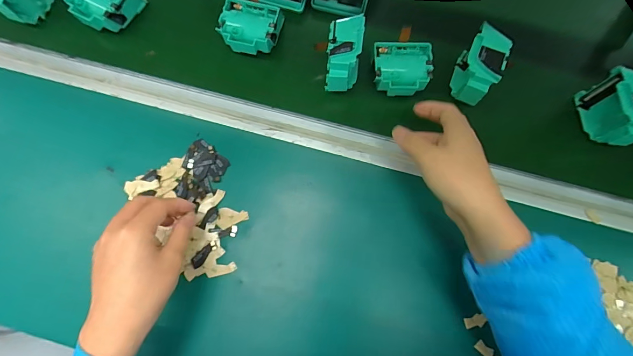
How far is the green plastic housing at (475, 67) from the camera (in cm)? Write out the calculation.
Edge pixels: (503, 34), (457, 100)
Physical size ≈ 10.0 cm
Apparent size = sqrt((503 - 457)^2 + (100 - 34)^2) = 80 px
Focal length ≈ 340 px
Distance from the camera = focal length * physical size / apparent size = 340 * 10.0 / 80 = 42.5 cm
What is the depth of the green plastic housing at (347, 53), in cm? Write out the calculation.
Edge pixels: (348, 17), (340, 91)
Physical size ≈ 9.5 cm
Apparent size = sqrt((348 - 340)^2 + (91 - 17)^2) = 74 px
Distance from the camera = focal length * physical size / apparent size = 340 * 9.5 / 74 = 43.6 cm
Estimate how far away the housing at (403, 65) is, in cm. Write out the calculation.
Edge pixels: (374, 68), (433, 68)
Physical size ≈ 7.7 cm
Apparent size = 433 - 374 = 59 px
Distance from the camera = focal length * physical size / apparent size = 340 * 7.7 / 59 = 44.4 cm
